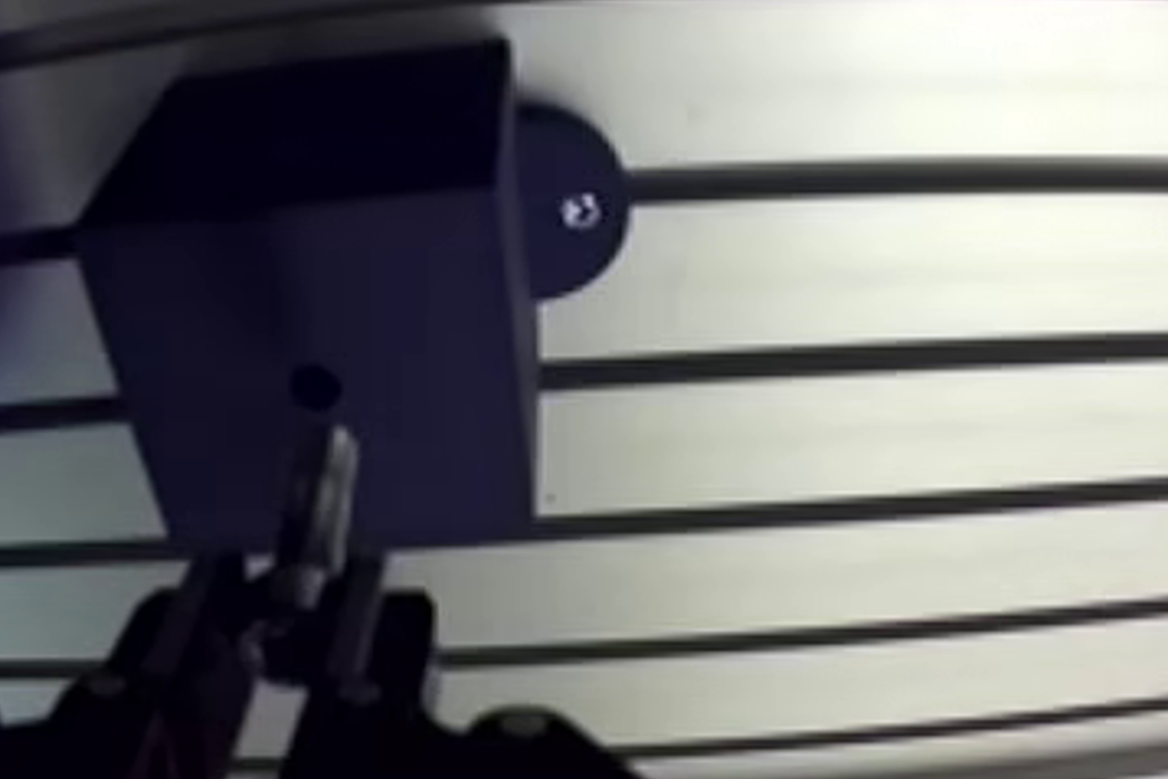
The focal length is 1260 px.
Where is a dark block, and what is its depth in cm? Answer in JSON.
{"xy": [296, 237], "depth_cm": 20.4}
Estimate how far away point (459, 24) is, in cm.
24.9
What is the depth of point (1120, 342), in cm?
30.2
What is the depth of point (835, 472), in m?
0.32
